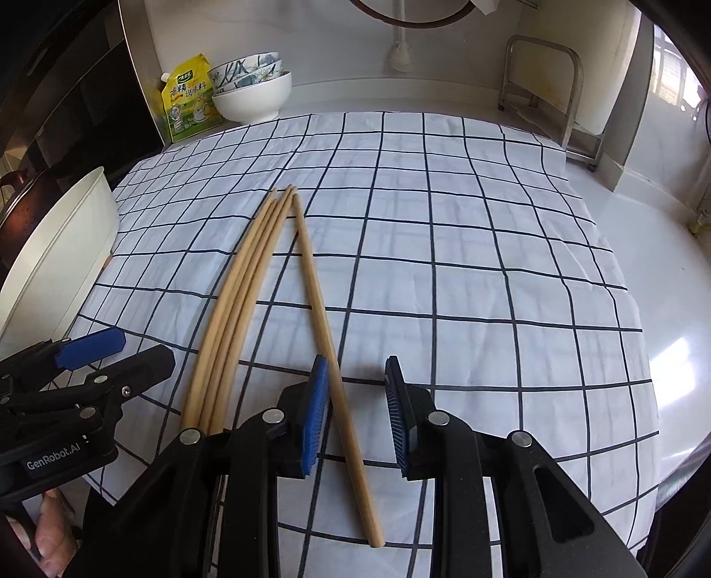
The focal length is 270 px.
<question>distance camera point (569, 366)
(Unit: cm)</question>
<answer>The camera is separated from point (569, 366) by 11.8 cm.</answer>
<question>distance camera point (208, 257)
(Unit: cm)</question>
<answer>The camera is separated from point (208, 257) by 18.3 cm.</answer>
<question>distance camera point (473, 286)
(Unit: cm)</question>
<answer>The camera is separated from point (473, 286) by 15.3 cm.</answer>
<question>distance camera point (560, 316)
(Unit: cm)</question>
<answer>The camera is separated from point (560, 316) by 13.5 cm.</answer>
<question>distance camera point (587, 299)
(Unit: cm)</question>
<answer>The camera is separated from point (587, 299) by 13.8 cm.</answer>
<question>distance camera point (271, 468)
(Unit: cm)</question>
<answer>The camera is separated from point (271, 468) by 6.2 cm.</answer>
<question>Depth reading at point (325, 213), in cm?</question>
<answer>In this image, the depth of point (325, 213) is roughly 19.9 cm.</answer>
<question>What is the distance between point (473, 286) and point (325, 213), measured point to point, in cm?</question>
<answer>Measured in 3D, the distance from point (473, 286) to point (325, 213) is 12.0 cm.</answer>
